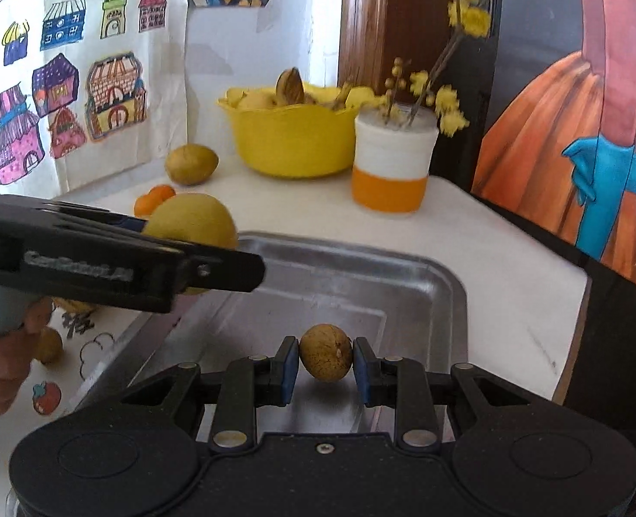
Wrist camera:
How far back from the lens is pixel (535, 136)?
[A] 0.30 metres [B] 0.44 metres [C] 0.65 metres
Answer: [B]
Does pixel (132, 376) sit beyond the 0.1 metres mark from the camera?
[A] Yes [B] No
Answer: [A]
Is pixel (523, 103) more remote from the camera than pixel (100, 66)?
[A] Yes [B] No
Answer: [A]
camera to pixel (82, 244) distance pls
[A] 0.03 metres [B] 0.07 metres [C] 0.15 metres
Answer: [B]
